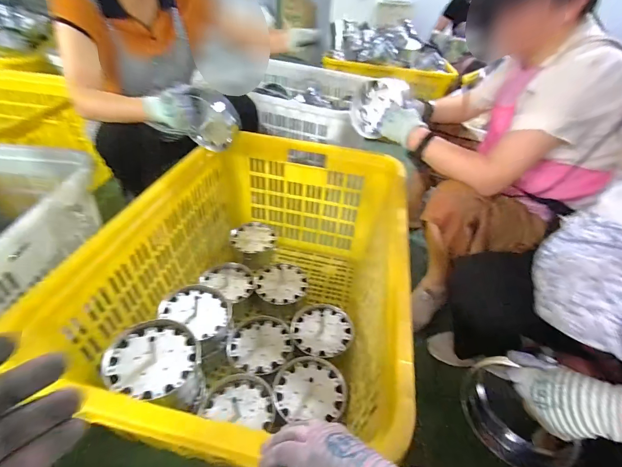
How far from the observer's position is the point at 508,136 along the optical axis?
2.204ft

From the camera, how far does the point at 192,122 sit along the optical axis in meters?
0.81

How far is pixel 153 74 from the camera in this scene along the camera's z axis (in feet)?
3.25

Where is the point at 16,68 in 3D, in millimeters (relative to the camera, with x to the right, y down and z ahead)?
(-1372, -766, 1451)

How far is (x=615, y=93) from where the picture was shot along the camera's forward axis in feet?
2.13

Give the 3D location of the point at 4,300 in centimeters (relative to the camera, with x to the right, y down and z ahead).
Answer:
(-59.0, 12.9, 59.9)

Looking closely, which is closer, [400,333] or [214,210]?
[400,333]

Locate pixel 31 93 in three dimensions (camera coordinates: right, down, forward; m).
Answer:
(-1.236, -0.617, 1.378)

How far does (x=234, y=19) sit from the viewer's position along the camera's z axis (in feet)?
5.28

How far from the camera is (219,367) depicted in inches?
32.48

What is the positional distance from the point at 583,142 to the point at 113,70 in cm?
124.6

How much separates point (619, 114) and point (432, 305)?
0.62m

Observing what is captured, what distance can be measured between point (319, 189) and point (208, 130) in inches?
15.66

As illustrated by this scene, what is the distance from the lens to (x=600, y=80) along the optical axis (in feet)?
2.06

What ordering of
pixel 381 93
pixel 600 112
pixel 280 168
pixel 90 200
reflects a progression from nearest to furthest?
pixel 600 112 → pixel 90 200 → pixel 381 93 → pixel 280 168

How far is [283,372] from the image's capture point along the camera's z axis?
0.74 metres

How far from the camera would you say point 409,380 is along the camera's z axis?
0.41 metres

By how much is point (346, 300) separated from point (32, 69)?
1.84 meters

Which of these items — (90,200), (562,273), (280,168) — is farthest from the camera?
(280,168)

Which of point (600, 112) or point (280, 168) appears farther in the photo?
point (280, 168)

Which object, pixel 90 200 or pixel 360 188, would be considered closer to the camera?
pixel 90 200

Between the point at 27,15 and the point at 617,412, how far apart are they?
2538mm

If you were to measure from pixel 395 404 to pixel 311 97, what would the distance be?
4.491ft
